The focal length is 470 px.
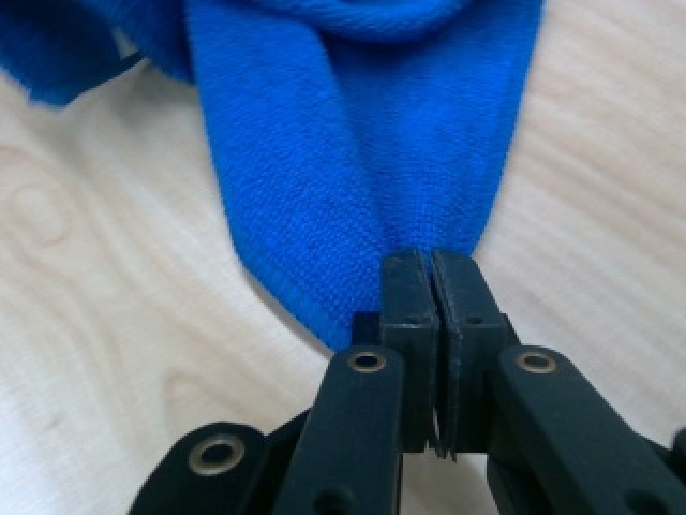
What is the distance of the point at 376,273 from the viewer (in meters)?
0.094

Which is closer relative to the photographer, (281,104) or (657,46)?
(281,104)

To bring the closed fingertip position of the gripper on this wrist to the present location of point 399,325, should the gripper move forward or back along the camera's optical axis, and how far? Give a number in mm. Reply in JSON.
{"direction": "back", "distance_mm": 38}

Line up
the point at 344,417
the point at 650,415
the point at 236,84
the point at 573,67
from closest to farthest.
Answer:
the point at 344,417 < the point at 650,415 < the point at 236,84 < the point at 573,67

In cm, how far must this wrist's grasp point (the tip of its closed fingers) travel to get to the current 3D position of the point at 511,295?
2.4

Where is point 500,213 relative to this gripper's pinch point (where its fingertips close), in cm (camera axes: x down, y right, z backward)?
(-1.8, 2.3, -0.9)

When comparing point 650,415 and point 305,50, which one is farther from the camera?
point 305,50

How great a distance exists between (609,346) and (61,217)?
0.152 meters

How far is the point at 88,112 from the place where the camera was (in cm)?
15.8

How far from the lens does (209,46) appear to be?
131 millimetres

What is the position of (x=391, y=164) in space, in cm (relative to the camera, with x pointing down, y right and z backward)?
(-2.3, 1.2, -11.5)

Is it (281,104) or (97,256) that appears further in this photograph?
(97,256)

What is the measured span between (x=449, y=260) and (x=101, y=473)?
0.295ft

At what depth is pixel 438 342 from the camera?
0.075 m

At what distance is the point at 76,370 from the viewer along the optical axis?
0.120 m

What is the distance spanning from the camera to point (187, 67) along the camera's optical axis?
0.495ft

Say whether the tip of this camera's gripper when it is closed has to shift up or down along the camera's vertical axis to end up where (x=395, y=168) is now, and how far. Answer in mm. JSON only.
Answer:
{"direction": "up", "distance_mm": 28}

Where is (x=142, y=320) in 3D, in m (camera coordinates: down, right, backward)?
(0.016, -0.051, -0.124)

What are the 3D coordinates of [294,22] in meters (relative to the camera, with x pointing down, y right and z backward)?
(-0.066, -0.013, -0.131)

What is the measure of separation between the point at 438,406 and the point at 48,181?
0.442 feet

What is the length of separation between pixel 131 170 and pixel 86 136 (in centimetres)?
2.3

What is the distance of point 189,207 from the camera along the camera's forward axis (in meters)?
0.137

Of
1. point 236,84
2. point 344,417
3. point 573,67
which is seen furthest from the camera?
point 573,67

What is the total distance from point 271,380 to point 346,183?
50 millimetres

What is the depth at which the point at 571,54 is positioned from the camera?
146mm

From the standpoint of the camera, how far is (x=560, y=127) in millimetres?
134
